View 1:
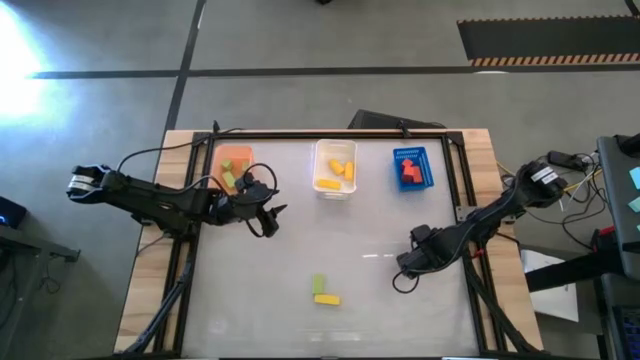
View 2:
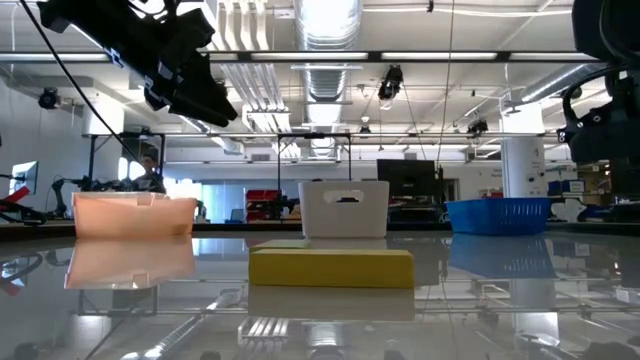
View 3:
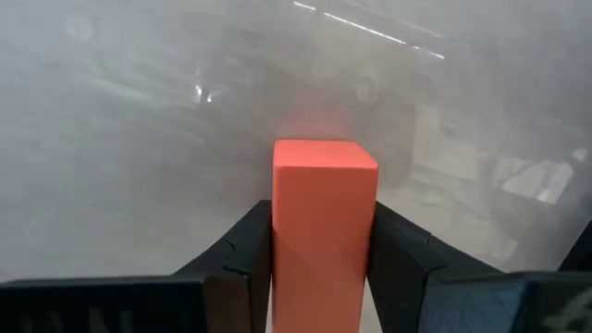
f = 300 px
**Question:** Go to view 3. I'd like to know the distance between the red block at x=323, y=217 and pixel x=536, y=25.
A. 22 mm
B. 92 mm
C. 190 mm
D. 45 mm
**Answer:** B. 92 mm

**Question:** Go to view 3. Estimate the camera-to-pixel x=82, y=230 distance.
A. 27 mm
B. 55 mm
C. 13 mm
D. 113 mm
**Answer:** D. 113 mm

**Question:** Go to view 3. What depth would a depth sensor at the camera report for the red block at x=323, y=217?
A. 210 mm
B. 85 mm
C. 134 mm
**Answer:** B. 85 mm

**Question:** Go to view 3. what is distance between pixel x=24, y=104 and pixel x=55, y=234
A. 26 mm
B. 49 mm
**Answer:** B. 49 mm

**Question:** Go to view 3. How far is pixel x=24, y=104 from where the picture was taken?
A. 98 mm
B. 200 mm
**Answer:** A. 98 mm

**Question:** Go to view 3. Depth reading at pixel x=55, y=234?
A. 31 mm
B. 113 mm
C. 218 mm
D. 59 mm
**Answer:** B. 113 mm

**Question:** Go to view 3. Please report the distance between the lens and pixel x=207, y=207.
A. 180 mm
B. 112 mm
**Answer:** B. 112 mm

